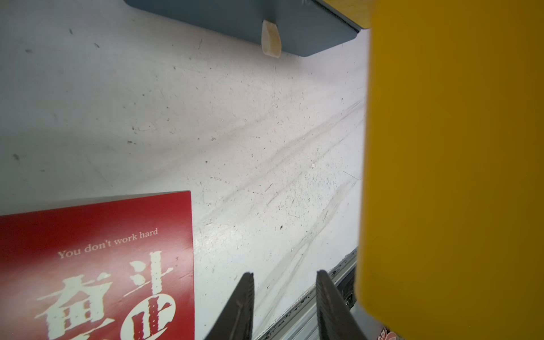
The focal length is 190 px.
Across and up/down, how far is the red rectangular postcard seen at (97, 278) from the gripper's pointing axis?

left by 4.5 in, down by 0.9 in

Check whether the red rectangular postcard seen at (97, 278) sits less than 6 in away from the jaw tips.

yep

